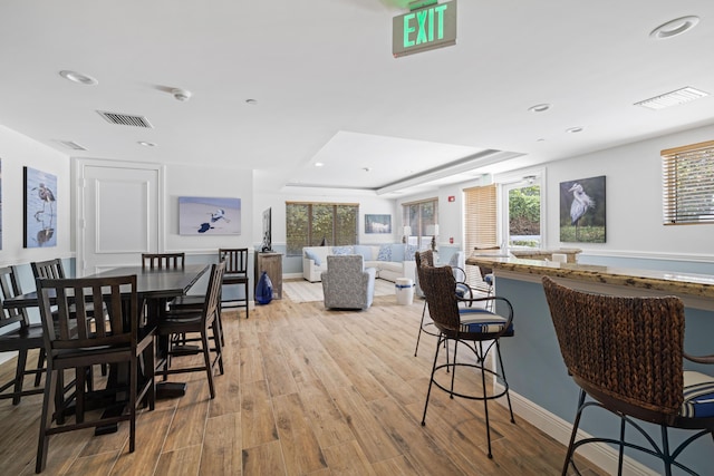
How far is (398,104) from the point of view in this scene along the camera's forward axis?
108 inches

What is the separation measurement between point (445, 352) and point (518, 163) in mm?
3482

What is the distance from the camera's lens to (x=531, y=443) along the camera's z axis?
1.84 meters

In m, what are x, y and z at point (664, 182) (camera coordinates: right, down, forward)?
(3.58, -0.65, 3.78)

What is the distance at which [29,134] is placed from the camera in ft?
11.1

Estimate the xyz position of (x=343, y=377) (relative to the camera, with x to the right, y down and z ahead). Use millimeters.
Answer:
(-117, 1165, 2711)

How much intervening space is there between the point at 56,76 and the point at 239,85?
3.91ft

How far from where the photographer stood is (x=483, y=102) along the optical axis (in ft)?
8.97

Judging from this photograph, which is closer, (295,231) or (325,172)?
(325,172)

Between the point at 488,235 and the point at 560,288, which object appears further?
the point at 488,235

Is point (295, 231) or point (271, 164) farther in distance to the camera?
point (295, 231)

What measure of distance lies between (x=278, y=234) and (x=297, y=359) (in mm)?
5949

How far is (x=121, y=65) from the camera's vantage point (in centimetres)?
207

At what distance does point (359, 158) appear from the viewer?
5.61 m

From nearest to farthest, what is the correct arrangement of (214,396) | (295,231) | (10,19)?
(10,19) < (214,396) < (295,231)

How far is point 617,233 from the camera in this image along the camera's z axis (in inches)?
169

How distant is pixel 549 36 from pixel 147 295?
276 centimetres

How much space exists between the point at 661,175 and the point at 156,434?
5464mm

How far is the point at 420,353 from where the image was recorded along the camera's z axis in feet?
10.4

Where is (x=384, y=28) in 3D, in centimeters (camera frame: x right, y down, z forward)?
(15, -112, 174)

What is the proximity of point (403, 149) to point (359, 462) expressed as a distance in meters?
4.24

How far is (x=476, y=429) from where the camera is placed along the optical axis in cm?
198

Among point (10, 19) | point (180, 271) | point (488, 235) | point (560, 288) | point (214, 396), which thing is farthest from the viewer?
point (488, 235)
